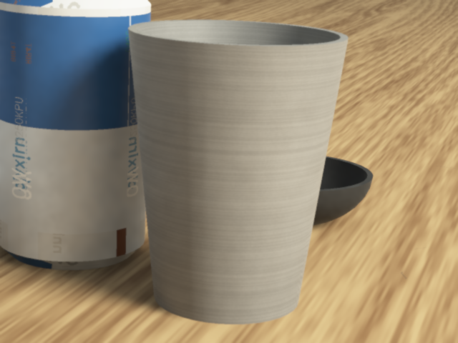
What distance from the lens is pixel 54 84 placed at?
1.430ft

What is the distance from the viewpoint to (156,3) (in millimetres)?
1783

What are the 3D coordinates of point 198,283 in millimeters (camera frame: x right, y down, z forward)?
(-12, 43, 405)

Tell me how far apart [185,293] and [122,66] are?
10.3 centimetres

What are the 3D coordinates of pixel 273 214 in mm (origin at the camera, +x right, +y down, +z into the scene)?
(17, 16, 397)

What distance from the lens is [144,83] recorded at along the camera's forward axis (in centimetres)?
39.5

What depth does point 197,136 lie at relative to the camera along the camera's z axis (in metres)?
0.385

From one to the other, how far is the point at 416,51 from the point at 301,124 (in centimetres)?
92.5

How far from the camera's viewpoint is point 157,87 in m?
0.388

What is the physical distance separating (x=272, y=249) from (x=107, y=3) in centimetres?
12.5

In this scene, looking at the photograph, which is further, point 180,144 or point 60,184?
point 60,184

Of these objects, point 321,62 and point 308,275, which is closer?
point 321,62

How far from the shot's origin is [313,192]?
410mm

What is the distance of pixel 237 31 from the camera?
45.1 centimetres

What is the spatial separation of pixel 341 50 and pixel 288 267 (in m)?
0.087

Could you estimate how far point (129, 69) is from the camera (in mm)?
448

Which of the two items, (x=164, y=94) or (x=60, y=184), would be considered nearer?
(x=164, y=94)
